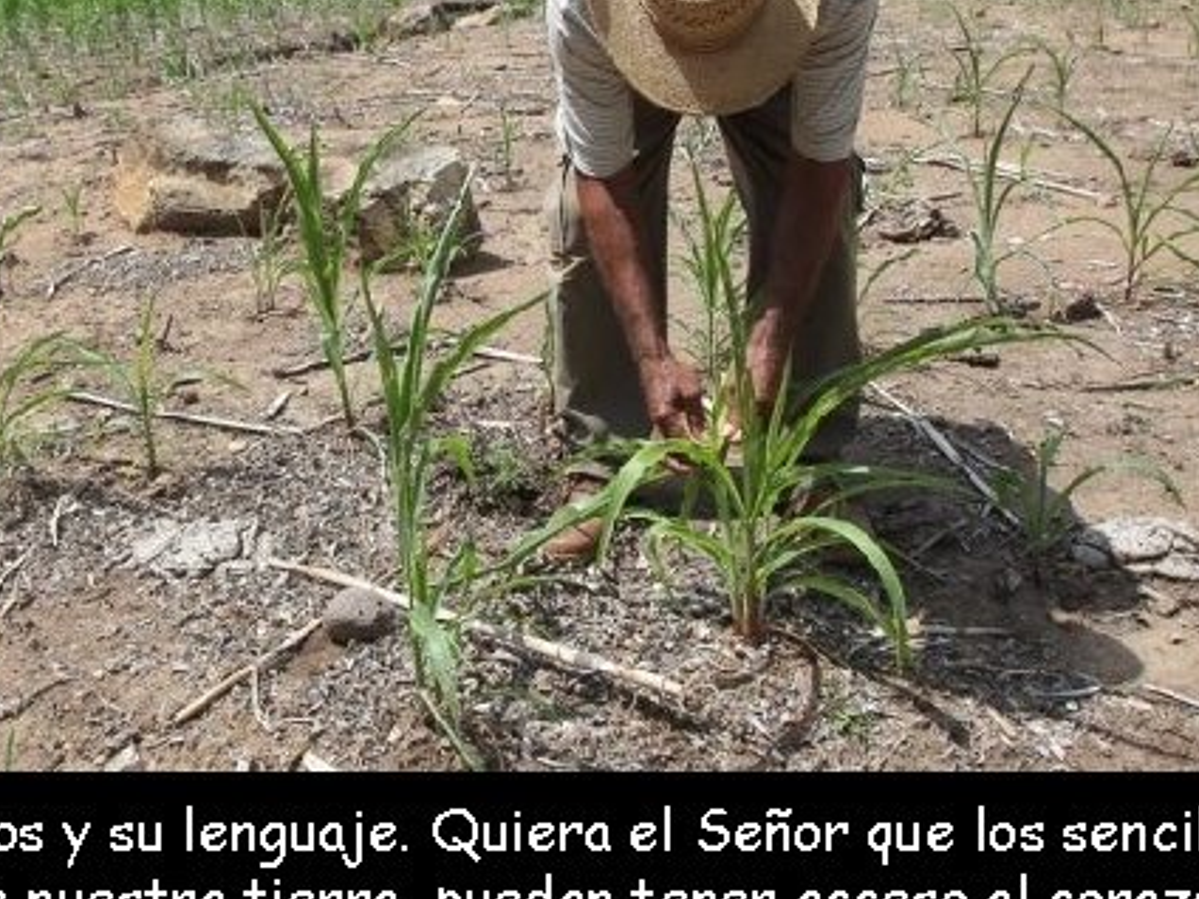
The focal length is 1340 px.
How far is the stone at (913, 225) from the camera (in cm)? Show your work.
Endpoints: (869, 228), (950, 218)
True size ≈ 21.7 cm
Size in pixels = √((950 - 869)² + (228 - 218)²) = 82 px
Distance = focal length × true size / size in pixels = 1340 × 21.7 / 82 = 354.6 cm
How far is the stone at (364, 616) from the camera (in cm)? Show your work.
Endpoints: (320, 616), (398, 616)
True size ≈ 11.4 cm
Size in pixels = 398 - 320 = 78 px
Distance = focal length × true size / size in pixels = 1340 × 11.4 / 78 = 195.8 cm
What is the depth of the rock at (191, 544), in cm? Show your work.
Endpoints: (130, 548), (251, 547)
True size ≈ 20.3 cm
Size in pixels = √((251 - 130)² + (548 - 547)²) = 121 px
Distance = focal length × true size / size in pixels = 1340 × 20.3 / 121 = 224.8 cm
